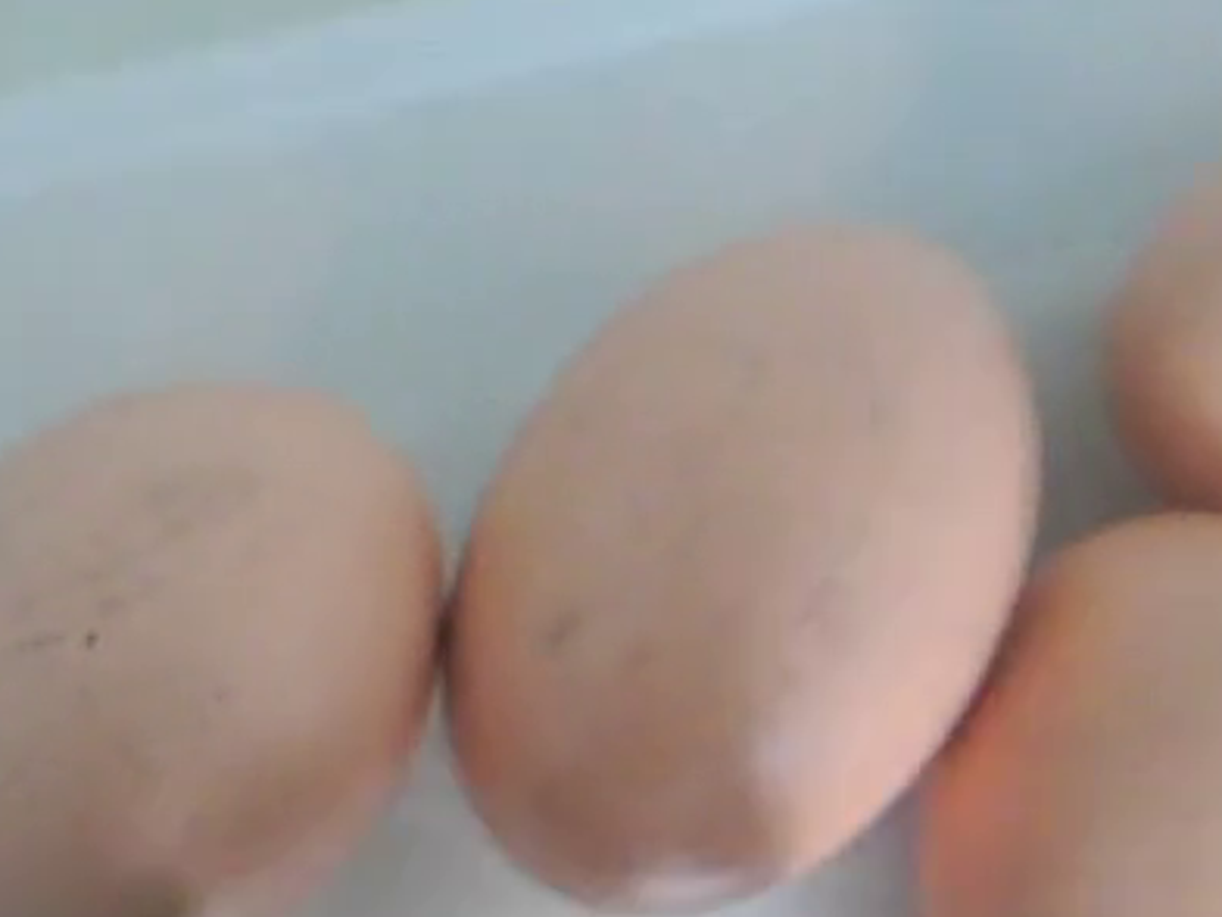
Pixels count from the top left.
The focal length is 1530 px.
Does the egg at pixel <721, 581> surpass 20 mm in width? Yes.
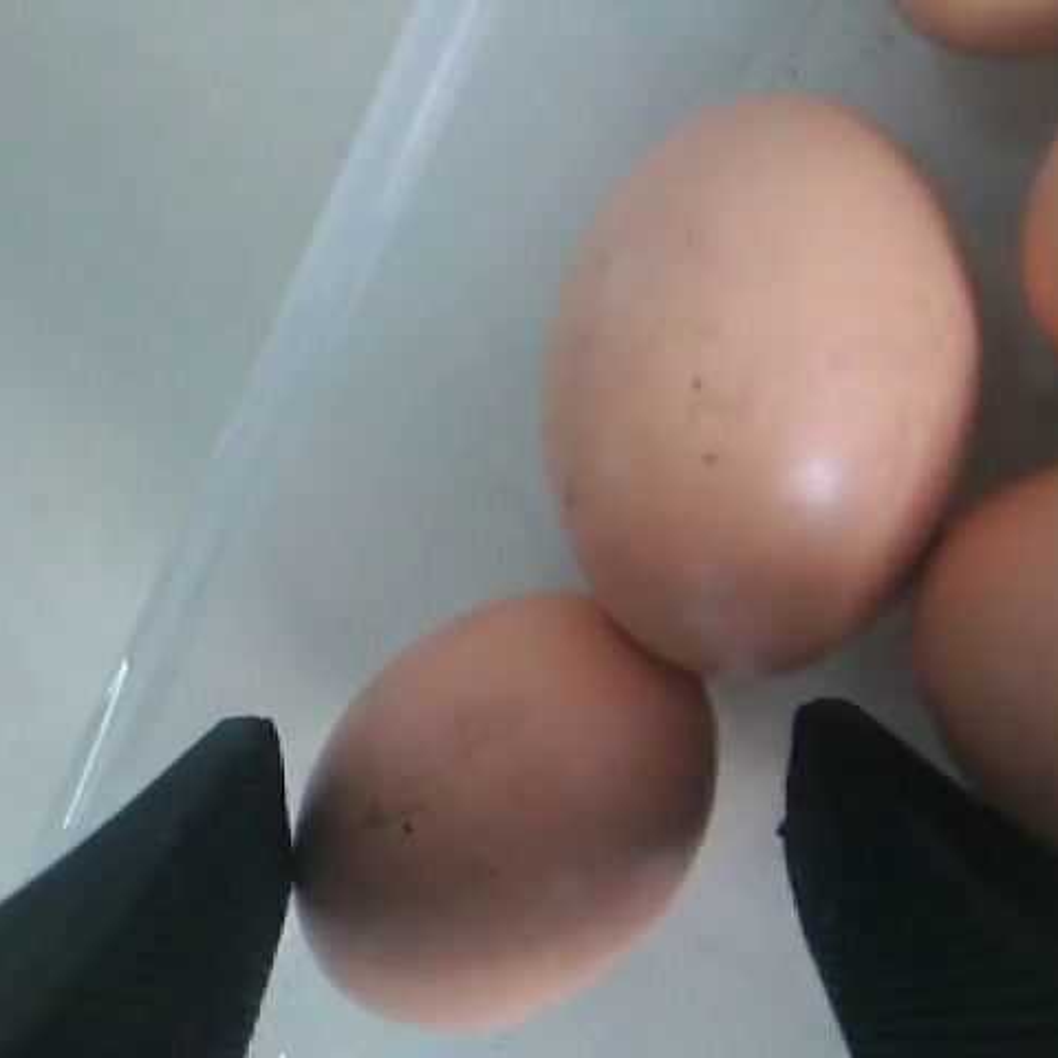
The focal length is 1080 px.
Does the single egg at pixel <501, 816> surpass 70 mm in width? No.
